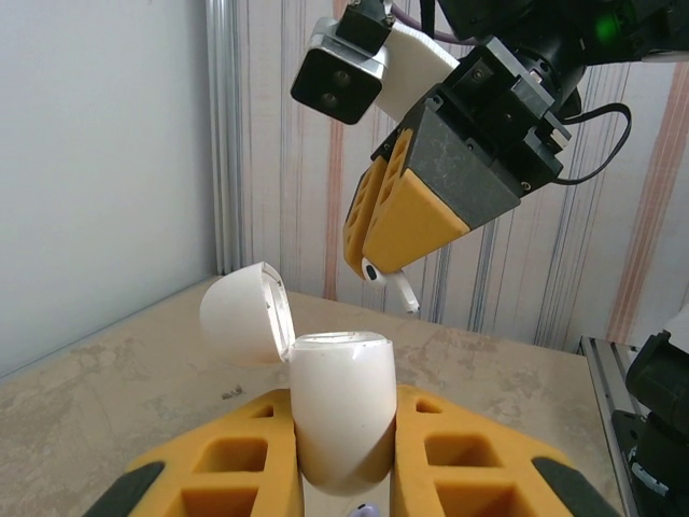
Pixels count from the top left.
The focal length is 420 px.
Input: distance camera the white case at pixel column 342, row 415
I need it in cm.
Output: Its depth is about 7.0 cm.
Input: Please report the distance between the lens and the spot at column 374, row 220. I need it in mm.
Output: Maybe 180 mm.
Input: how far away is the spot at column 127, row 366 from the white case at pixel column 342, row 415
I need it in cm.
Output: 60.0 cm or so.
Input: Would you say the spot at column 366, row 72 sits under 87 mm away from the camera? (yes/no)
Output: no
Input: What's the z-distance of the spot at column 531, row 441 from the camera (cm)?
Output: About 6.5 cm.
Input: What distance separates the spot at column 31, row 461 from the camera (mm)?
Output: The spot at column 31, row 461 sits about 417 mm away.
